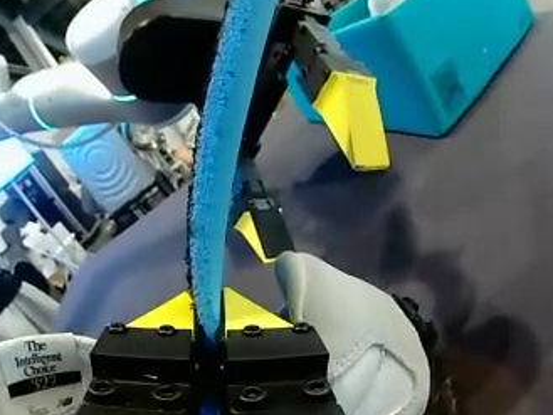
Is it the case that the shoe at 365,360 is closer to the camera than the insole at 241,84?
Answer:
nope
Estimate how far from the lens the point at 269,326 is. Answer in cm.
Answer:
9.2 centimetres or so.
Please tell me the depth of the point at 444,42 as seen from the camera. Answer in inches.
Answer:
It's roughly 12.4 inches from the lens.
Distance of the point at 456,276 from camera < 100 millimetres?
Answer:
nope
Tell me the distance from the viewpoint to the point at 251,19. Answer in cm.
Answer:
Estimated at 6.8 centimetres.
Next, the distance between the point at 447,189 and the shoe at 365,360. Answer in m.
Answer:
Close to 0.221 metres.
